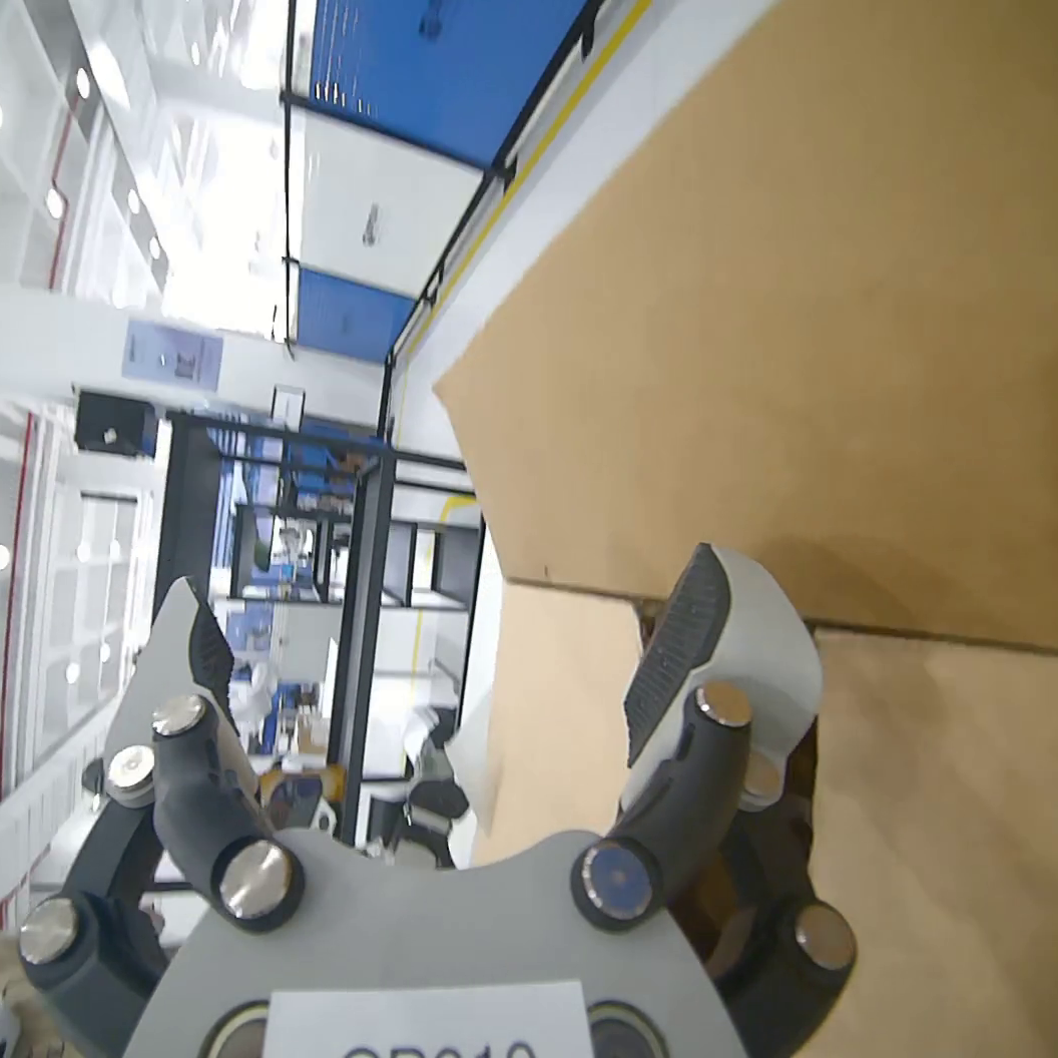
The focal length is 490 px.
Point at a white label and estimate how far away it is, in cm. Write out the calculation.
Position in the image: (503, 1019)
Opposite edges: (269, 1019), (587, 1019)
Span in pixels = 587 - 269 = 318 px
Real span ≈ 3.2 cm
Distance from the camera = focal length · real span / span in pixels = 490 · 3.2 / 318 = 4.9 cm
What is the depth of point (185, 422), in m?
0.751
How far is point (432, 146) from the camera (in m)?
2.304
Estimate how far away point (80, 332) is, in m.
3.198
